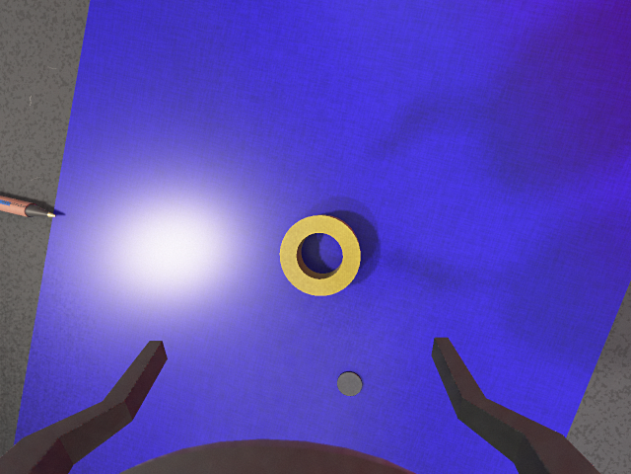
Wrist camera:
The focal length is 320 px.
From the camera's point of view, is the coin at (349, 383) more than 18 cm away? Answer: yes
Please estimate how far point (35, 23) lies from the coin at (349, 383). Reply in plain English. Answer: I get 37.0 cm.
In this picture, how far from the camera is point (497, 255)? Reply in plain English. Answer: That's 22.2 cm.
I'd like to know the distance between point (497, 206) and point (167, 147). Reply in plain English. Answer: Somewhere around 24.4 cm.
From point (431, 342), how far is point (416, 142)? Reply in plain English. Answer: Estimated: 14.3 cm.
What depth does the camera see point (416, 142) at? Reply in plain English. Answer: Roughly 22.2 cm from the viewpoint.
